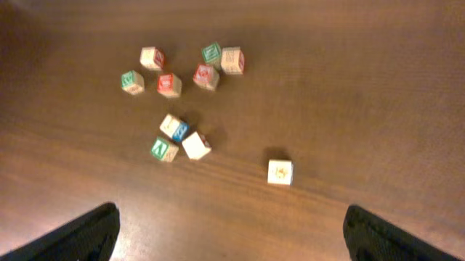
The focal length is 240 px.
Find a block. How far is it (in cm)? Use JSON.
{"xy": [280, 167], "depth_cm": 32.2}
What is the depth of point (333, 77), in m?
0.354
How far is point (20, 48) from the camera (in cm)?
65.0
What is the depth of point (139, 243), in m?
0.402
